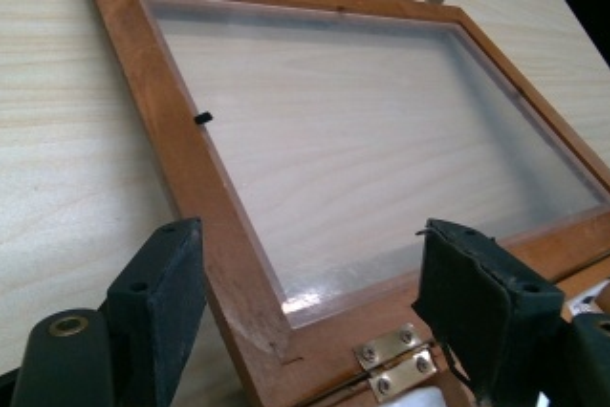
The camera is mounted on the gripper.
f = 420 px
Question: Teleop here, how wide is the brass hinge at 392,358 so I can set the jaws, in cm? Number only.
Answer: 1.6

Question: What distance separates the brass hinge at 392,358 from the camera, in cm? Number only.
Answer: 11.8

